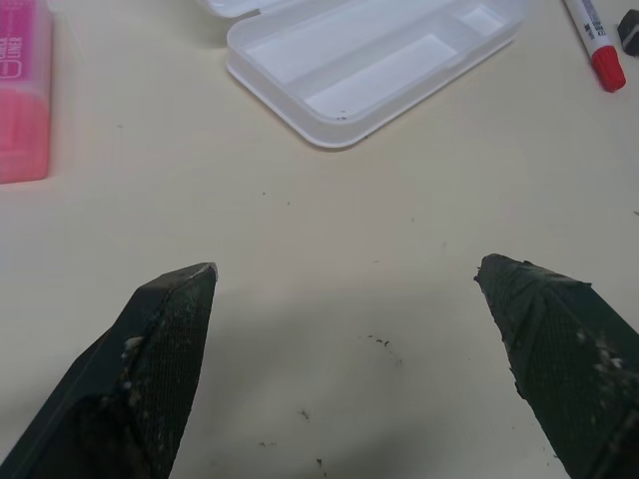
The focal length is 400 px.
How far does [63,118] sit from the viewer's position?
0.573ft

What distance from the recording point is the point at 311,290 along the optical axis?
144mm

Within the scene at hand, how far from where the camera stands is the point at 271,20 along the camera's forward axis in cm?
21.1

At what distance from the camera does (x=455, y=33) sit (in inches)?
9.74

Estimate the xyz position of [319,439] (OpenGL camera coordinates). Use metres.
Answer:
(0.000, -0.061, -0.121)

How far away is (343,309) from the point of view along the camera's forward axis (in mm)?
143

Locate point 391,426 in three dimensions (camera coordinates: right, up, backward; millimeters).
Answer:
(23, -59, -125)

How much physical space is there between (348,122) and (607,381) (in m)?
0.146

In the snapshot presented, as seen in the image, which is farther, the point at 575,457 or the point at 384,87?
the point at 384,87

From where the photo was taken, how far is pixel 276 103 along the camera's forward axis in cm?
19.2

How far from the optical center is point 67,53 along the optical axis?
0.640 ft

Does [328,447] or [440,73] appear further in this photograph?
[440,73]

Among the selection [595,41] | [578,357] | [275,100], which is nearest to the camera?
[578,357]

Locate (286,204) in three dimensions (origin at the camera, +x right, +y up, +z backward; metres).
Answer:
(-0.014, 0.015, -0.166)

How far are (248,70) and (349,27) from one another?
0.257 feet

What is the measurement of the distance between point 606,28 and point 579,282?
1.033 feet

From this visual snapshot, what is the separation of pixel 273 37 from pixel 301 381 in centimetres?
18.1

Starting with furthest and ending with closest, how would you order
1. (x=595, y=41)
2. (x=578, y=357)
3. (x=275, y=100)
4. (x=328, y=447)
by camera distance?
(x=595, y=41), (x=275, y=100), (x=328, y=447), (x=578, y=357)

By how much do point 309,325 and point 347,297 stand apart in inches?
0.73

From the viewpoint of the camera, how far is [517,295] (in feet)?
0.278

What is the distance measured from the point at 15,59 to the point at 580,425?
0.740ft

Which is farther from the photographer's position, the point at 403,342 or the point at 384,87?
the point at 384,87

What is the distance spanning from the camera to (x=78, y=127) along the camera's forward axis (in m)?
0.174
